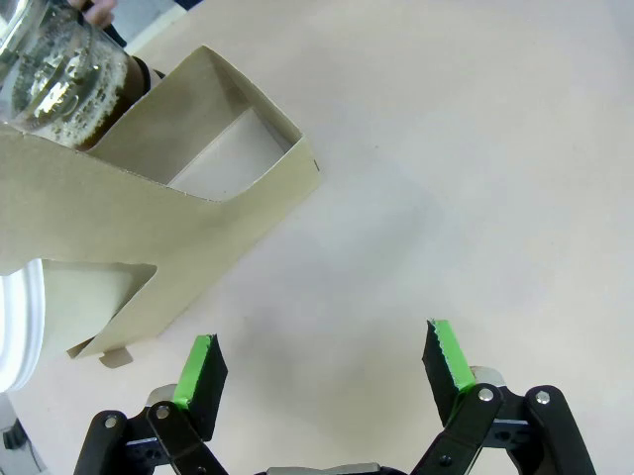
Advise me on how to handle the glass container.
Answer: Grip gently and keep it upright.
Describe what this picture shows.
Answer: A gripper with green-tipped black fingers is over a pale surface, with a cardboard carrier, a glass container and a white-rimmed item on the left.
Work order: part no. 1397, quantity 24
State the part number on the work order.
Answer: The part number is 1397.
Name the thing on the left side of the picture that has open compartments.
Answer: It is a tan cardboard carrier.
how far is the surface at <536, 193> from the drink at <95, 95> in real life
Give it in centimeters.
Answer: The distance is about 29.7cm.
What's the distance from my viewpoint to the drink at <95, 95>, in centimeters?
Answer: 16.9cm or so.
